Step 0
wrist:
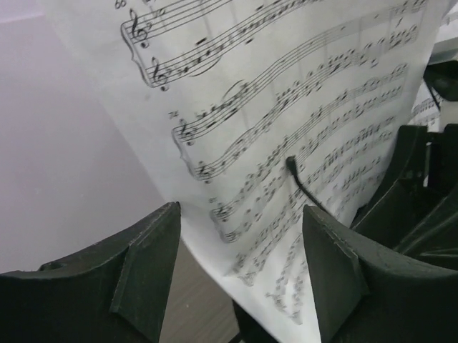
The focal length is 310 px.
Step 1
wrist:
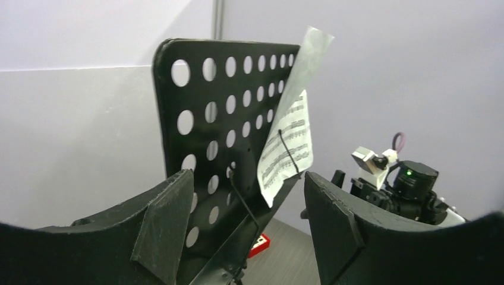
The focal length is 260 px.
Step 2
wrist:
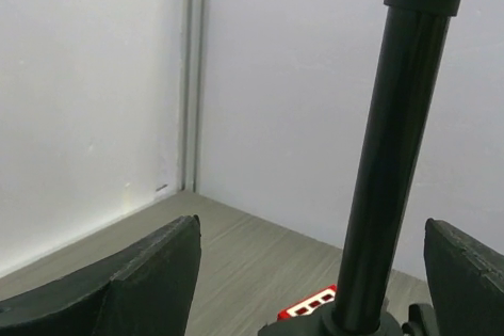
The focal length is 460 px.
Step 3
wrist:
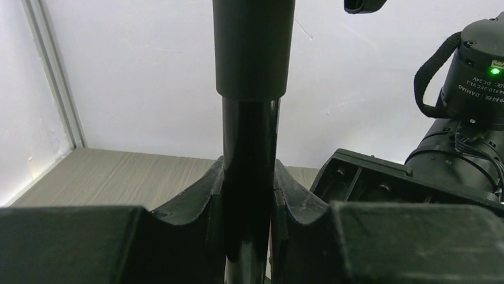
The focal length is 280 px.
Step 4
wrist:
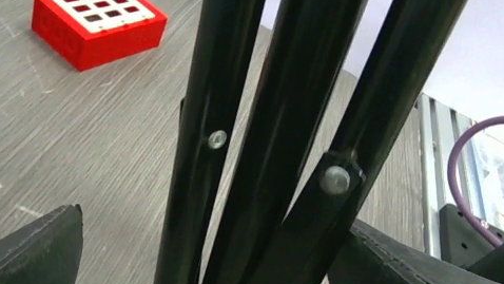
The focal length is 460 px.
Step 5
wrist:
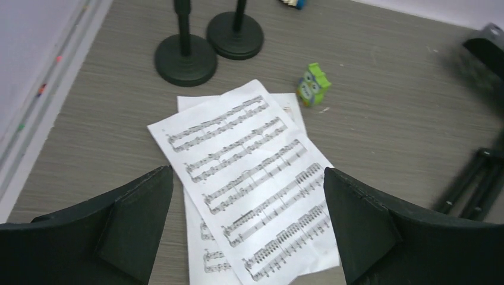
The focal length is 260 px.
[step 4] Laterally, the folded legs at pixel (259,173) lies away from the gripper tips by 1.3 centimeters to the right.
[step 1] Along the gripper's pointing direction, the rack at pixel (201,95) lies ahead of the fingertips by 11.1 centimeters.
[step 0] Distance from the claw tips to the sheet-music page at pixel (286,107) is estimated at 6.3 centimeters.
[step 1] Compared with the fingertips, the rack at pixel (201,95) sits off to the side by 4.5 centimeters to the left.
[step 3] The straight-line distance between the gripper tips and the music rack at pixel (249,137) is 6.3 centimeters.
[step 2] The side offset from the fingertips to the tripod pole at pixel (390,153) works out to 2.5 centimeters to the right.
